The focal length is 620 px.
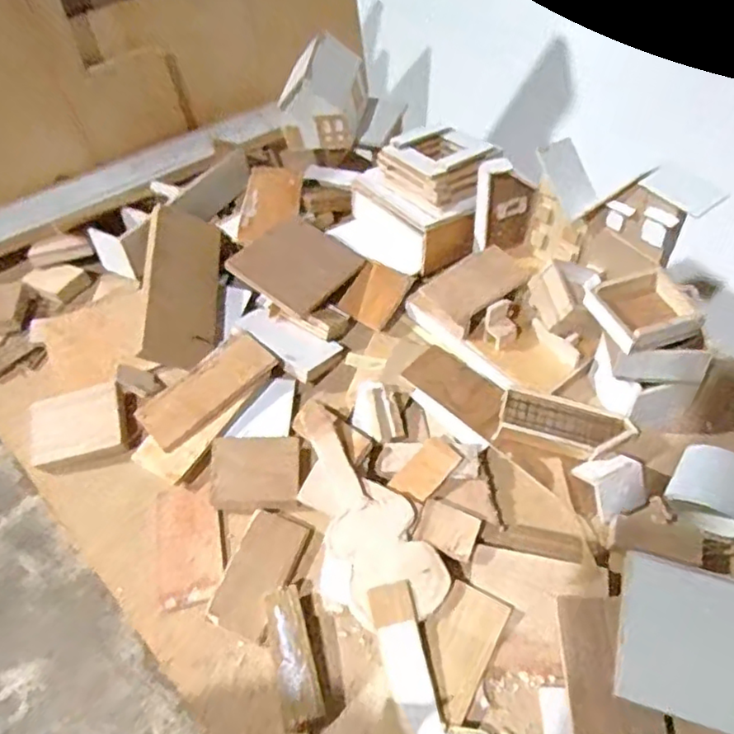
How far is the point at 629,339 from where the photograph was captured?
462 millimetres

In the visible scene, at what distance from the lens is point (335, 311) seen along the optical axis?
2.047 ft

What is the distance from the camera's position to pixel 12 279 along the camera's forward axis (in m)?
0.70

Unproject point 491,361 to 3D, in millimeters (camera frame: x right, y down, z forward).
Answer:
(117, -5, 581)

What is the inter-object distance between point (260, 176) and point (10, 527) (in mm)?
1206

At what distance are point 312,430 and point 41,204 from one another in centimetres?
43.8

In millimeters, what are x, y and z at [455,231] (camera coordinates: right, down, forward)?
(91, -140, 640)

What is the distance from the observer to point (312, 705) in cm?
41.7

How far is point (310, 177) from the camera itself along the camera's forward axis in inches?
30.19

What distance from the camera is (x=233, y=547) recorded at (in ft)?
1.62

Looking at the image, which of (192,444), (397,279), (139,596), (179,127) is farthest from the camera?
(179,127)

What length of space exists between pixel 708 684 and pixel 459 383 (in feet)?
0.95

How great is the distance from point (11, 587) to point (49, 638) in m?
0.18

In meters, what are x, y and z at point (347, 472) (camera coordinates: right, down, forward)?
(-0.016, 0.085, 0.502)

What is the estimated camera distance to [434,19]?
1117 mm

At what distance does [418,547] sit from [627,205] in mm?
328

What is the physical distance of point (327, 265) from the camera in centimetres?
64.0

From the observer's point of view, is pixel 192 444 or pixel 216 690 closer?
pixel 216 690

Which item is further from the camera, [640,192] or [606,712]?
[640,192]

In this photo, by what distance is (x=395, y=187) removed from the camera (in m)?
0.67

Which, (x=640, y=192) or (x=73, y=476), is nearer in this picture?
(x=640, y=192)

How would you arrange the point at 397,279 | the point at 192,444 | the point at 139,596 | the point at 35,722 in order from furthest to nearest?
1. the point at 35,722
2. the point at 397,279
3. the point at 192,444
4. the point at 139,596

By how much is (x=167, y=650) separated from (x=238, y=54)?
0.69 metres
